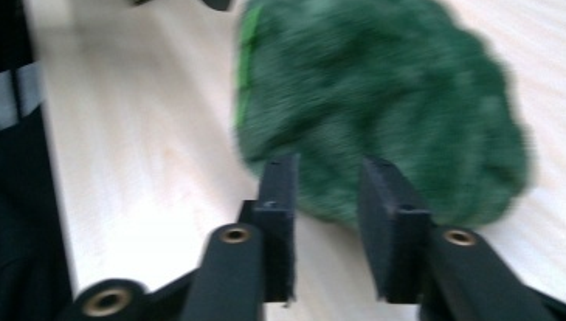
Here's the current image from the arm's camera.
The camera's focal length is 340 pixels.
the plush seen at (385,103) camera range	0.133 meters
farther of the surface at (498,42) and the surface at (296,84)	The surface at (498,42)
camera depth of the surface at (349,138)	0.136 meters
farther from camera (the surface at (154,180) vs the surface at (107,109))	The surface at (107,109)
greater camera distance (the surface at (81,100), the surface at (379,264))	The surface at (81,100)
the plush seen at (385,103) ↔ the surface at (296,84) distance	0.037 meters
